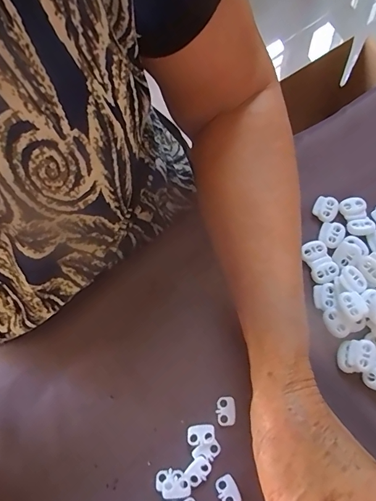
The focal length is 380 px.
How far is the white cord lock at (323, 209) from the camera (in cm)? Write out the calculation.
Edge pixels: (311, 210), (338, 209)
Real span ~ 2.2 cm
Span in the image = sqrt((338 - 311)**2 + (210 - 209)**2) = 27 px
Distance = focal length * real span / span in the image = 380 * 2.2 / 27 = 31.0 cm
